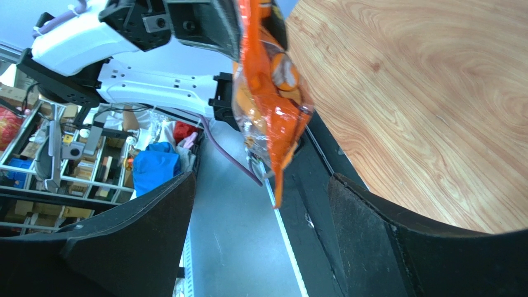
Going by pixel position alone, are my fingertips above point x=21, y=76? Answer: no
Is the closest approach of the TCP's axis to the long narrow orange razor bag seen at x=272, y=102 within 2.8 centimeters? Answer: no
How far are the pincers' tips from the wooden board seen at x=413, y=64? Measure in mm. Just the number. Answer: 305
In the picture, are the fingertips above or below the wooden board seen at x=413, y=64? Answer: below
